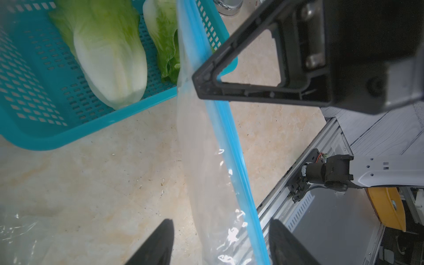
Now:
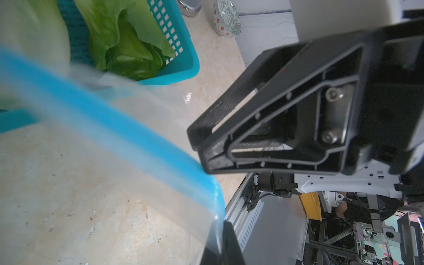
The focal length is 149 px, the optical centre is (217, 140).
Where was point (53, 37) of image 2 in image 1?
[138, 60]
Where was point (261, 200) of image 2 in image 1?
[312, 194]
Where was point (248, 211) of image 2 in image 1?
[294, 202]
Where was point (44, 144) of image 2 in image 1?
[135, 132]
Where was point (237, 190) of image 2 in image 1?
[282, 179]
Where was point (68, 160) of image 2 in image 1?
[148, 143]
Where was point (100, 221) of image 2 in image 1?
[167, 187]
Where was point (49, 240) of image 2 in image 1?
[139, 193]
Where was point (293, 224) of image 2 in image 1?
[358, 228]
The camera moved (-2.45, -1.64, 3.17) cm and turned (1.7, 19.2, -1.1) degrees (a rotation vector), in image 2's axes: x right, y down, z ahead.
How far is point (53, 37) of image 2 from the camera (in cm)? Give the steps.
Match in image 1: (138, 60)
Lens distortion: small, but non-square pixels can throw off triangulation
Depth ≈ 15.3 cm
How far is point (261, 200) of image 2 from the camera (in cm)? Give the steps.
Match in image 1: (312, 194)
Lens distortion: small
With the camera's turn undone = (312, 194) rotated by (-1.7, -19.2, 1.1) degrees = (252, 193)
Shift in x = 252 − 261 = -9 px, too small to triangulate
Depth ≈ 54.1 cm
